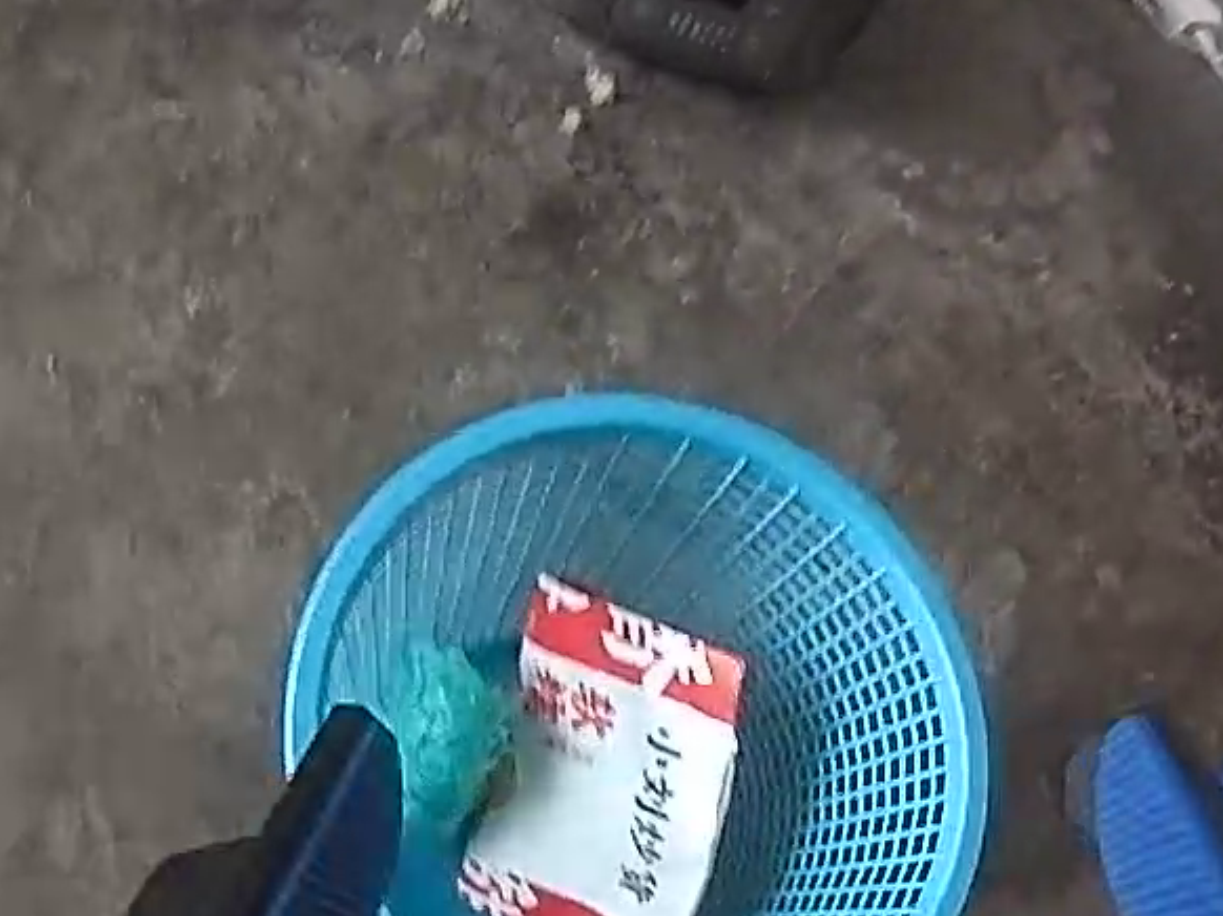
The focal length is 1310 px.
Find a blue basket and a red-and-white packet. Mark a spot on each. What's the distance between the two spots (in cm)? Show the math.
Blue basket: at (692, 515), depth ~ 53.7 cm
Red-and-white packet: at (599, 847), depth ~ 51.4 cm
Offset in the image plane ~ 14.2 cm
Depth offset = 53.7 - 51.4 = 2.3 cm
Distance = sqrt(offset in the image plane**2 + depth offset**2) = sqrt(14.2**2 + 2.3**2) = 14.4 cm
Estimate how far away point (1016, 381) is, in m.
0.853
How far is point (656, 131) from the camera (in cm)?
83.8
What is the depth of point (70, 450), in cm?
62.0
